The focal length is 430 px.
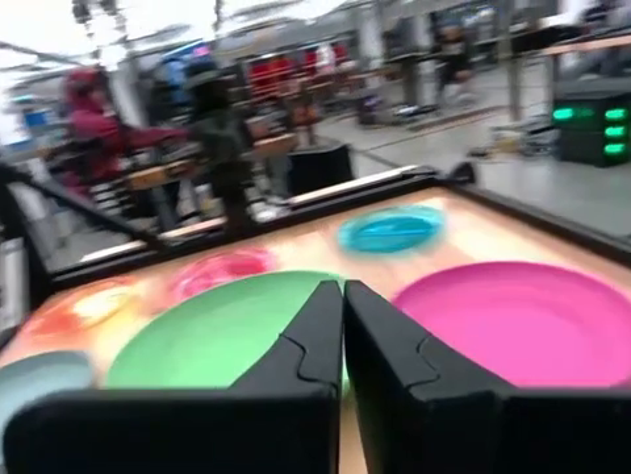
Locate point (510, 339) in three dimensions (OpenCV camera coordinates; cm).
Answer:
(16.0, 8.4, 35.5)

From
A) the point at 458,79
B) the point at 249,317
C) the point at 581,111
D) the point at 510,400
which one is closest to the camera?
the point at 510,400

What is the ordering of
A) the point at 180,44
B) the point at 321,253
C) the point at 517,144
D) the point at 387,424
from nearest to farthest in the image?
1. the point at 387,424
2. the point at 321,253
3. the point at 517,144
4. the point at 180,44

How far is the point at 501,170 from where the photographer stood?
336.4 cm

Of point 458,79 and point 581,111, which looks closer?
point 581,111

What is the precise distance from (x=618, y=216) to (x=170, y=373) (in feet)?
8.328

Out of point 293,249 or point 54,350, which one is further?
point 293,249

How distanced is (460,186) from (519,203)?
0.132 meters

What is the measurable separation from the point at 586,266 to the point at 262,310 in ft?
1.086

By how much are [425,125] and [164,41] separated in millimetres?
2757

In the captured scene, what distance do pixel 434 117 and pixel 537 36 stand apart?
1.297m

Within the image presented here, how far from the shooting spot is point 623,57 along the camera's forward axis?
313.3 cm

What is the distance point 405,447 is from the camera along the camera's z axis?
6.3 centimetres

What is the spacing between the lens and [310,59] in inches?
176.76

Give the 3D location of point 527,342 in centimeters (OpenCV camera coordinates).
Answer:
(17.0, 8.5, 34.8)

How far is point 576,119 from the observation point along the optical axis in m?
3.027

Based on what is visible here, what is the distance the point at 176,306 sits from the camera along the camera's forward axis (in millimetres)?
458

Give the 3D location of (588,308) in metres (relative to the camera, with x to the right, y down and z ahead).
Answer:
(0.230, 0.061, 0.368)

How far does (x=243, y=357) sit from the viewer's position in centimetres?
39.7

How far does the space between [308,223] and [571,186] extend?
2605 millimetres

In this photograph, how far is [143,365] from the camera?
1.287 feet

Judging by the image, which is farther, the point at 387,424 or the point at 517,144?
the point at 517,144

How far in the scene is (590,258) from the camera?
1.459ft
